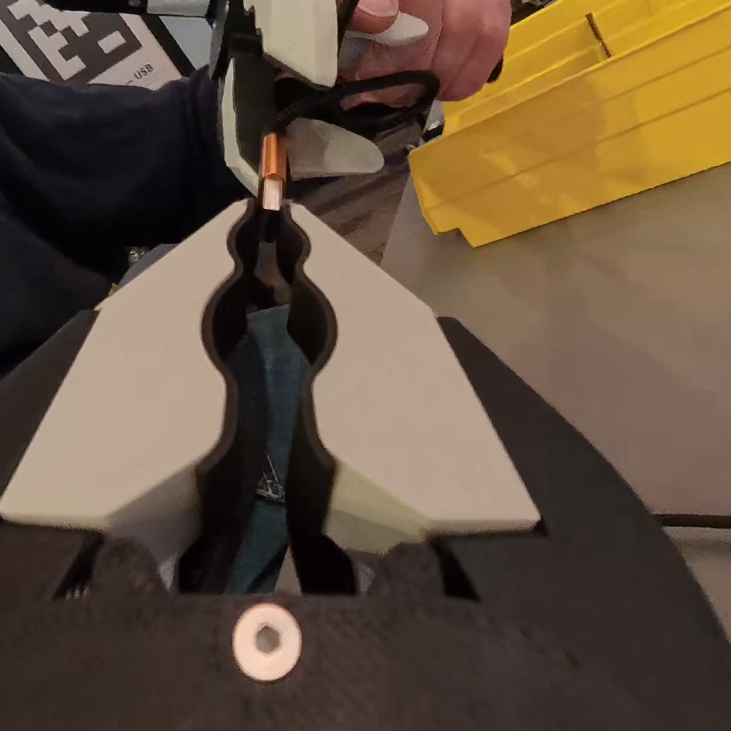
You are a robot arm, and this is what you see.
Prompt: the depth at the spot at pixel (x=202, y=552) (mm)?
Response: 364mm

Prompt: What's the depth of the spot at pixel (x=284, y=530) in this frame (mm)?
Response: 389mm

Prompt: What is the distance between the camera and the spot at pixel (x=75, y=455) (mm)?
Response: 68mm

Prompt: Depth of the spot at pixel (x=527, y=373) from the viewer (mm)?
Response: 342mm

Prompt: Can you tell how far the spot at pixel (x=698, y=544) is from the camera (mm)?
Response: 244mm

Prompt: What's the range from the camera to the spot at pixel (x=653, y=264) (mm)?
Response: 353mm

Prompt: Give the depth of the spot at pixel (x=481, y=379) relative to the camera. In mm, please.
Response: 89mm

